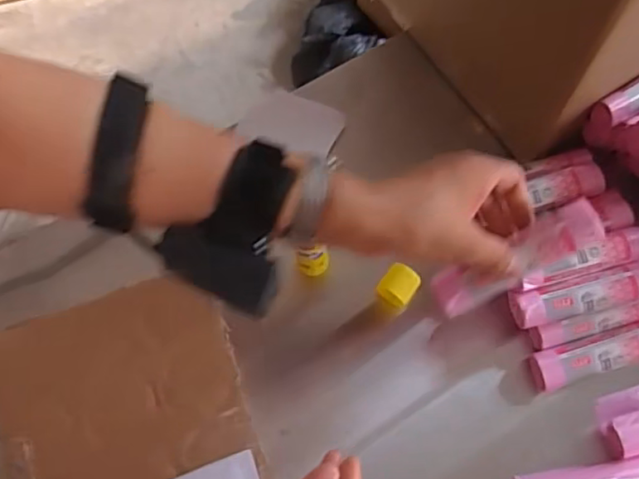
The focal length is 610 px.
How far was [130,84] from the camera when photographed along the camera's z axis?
0.35 m

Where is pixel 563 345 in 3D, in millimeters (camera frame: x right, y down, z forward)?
(211, 92, 523)

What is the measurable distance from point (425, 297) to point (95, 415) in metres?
0.37

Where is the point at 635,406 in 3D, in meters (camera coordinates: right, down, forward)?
(0.266, 0.141, 0.509)

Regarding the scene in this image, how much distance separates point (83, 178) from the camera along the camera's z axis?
0.34 m

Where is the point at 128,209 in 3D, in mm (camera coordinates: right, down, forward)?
(-107, -17, 349)

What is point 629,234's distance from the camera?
1.712 feet

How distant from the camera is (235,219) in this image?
1.147 feet

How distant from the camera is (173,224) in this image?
1.171 feet

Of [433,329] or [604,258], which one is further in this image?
[433,329]

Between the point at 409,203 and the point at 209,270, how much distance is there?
0.12 metres

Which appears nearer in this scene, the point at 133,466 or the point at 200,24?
the point at 133,466

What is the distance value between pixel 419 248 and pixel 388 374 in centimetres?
37.8

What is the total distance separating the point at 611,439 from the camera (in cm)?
50.5

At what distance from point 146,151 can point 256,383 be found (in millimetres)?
472

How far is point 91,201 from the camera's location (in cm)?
34.1

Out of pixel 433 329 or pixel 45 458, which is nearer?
pixel 45 458

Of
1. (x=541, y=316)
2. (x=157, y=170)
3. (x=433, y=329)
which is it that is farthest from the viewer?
(x=433, y=329)

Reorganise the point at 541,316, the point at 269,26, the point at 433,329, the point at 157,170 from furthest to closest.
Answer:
the point at 269,26
the point at 433,329
the point at 541,316
the point at 157,170

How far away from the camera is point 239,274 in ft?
1.14

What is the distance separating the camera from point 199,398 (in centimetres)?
52.7

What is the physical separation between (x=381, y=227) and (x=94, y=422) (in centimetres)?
32.2

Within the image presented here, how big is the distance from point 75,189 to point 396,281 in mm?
290
